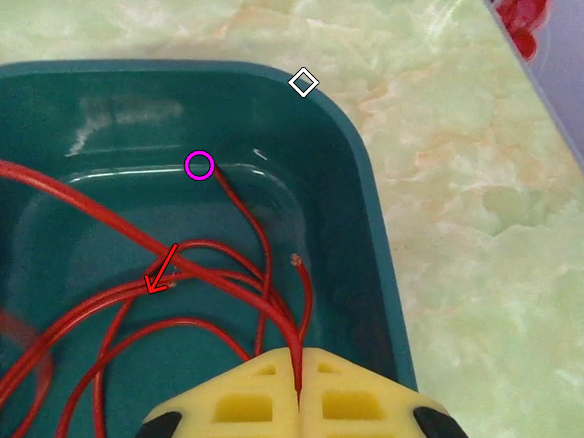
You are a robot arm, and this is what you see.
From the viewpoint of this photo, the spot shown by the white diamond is 5.7 inches away.
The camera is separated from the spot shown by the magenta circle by 7.4 inches.
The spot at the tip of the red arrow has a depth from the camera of 6.5 inches.
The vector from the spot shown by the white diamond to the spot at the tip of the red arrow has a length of 4.3 inches.
